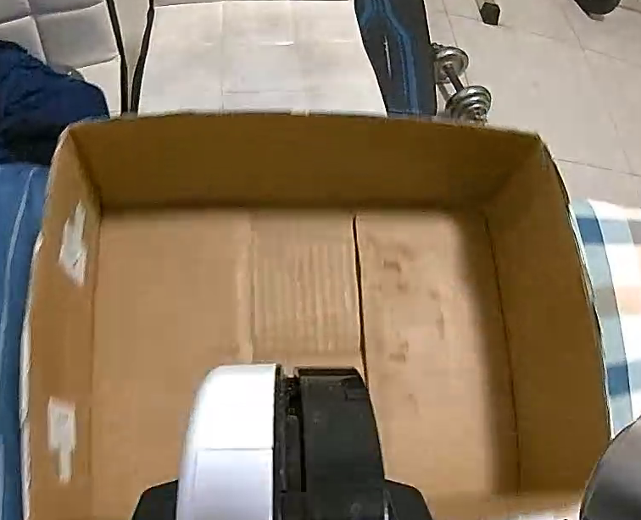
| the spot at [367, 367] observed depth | 14.5 in |
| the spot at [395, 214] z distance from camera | 16.4 in |
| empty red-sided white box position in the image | not visible |
